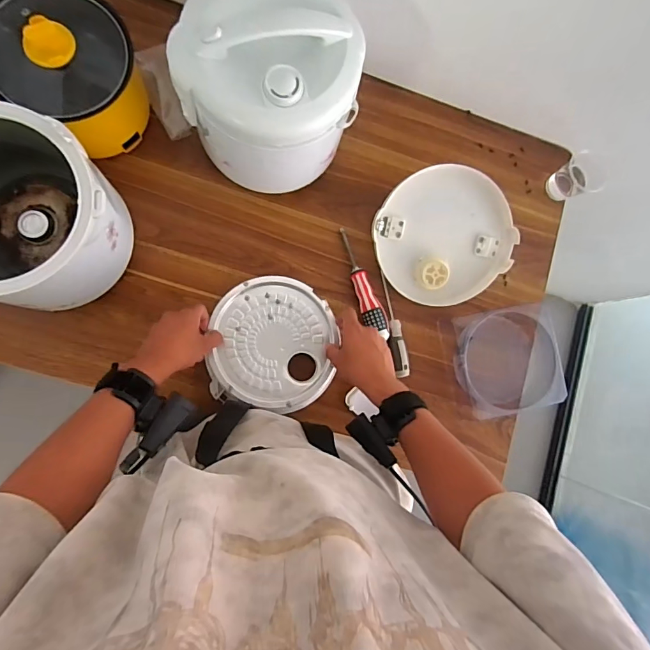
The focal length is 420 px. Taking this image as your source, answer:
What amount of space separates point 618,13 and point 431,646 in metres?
1.214

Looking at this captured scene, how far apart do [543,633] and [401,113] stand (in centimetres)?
70.3

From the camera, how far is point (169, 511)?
10.82 inches

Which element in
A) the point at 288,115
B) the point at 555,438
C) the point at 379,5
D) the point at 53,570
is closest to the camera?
the point at 53,570

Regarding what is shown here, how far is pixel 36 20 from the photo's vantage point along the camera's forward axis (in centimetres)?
47.6

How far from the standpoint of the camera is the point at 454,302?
672 millimetres

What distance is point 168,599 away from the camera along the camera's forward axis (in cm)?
21.3

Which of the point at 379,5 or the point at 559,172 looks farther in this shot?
the point at 559,172

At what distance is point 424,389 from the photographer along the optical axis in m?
0.686

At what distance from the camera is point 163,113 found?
2.064ft

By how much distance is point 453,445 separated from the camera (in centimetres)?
45.5

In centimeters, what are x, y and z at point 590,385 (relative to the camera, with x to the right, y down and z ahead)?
(90.4, 20.6, 143.7)

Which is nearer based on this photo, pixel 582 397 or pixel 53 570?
pixel 53 570

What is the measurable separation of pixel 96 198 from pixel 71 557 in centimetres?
35.3

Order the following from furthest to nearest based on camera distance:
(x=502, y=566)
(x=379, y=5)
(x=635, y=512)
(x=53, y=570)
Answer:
(x=635, y=512) > (x=379, y=5) > (x=502, y=566) > (x=53, y=570)

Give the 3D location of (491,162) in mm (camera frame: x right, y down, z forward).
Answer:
(290, -282, 731)

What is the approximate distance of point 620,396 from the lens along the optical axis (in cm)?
135.7

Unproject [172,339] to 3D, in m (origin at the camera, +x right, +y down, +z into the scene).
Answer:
(-0.179, 0.017, 0.493)

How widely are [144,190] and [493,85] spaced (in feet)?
1.963

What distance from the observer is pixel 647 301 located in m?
1.322

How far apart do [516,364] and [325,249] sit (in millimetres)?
368

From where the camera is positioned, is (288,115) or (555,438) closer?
(288,115)

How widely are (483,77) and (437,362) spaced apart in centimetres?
48.5
